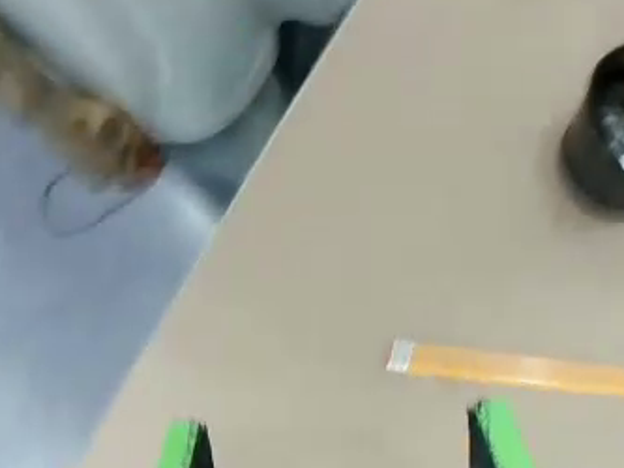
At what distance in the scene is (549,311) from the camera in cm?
40.4

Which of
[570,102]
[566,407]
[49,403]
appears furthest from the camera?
[49,403]

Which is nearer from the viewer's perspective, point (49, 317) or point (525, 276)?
point (525, 276)

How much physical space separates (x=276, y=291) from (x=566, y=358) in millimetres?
190

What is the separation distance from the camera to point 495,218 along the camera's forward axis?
16.58 inches

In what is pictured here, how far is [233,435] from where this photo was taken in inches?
16.56

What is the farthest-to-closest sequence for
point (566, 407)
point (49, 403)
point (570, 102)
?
1. point (49, 403)
2. point (570, 102)
3. point (566, 407)

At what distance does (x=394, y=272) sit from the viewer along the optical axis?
0.424 meters

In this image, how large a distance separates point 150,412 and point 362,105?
0.822 feet

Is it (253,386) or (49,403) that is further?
(49,403)

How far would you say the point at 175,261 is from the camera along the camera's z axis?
136.0cm

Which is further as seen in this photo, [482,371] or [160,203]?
[160,203]

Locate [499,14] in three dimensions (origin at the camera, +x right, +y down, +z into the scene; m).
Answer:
(0.131, -0.157, 0.450)

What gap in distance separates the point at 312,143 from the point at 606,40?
22.0cm

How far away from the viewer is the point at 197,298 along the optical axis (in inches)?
17.33

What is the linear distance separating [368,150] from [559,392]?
199 mm

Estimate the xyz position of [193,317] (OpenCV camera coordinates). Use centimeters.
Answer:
(-7.8, 5.4, 43.9)

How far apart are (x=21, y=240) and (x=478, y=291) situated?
4.153ft

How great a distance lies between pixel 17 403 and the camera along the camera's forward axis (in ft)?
4.486

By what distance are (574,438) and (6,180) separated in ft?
4.628

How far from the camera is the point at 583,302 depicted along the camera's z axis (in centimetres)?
40.2

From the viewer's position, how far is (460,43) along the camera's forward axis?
45.0 centimetres

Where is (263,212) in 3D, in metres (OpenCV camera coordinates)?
(-0.032, -0.014, 0.445)
